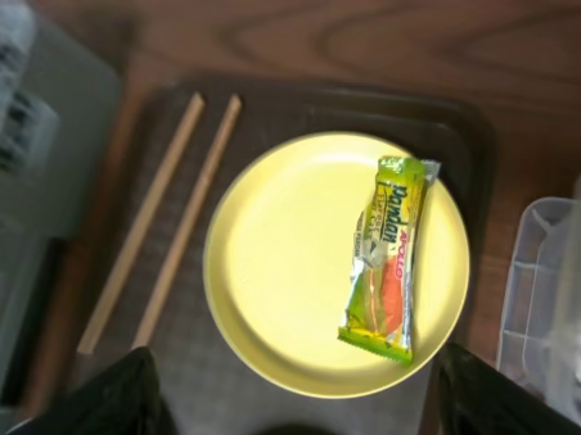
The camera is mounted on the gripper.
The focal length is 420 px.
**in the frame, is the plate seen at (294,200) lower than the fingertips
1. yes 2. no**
2. no

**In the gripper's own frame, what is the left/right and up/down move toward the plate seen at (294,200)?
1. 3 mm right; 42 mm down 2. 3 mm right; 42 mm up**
1. 3 mm right; 42 mm down

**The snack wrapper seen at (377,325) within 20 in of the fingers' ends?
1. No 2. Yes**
2. Yes

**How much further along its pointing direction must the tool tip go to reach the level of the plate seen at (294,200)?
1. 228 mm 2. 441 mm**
1. 228 mm

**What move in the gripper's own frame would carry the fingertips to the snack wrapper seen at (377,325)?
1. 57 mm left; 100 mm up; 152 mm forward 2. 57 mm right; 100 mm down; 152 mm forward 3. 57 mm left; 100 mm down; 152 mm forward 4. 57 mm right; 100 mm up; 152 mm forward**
2. 57 mm right; 100 mm down; 152 mm forward

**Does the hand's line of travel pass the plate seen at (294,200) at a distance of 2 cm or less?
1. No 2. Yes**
1. No

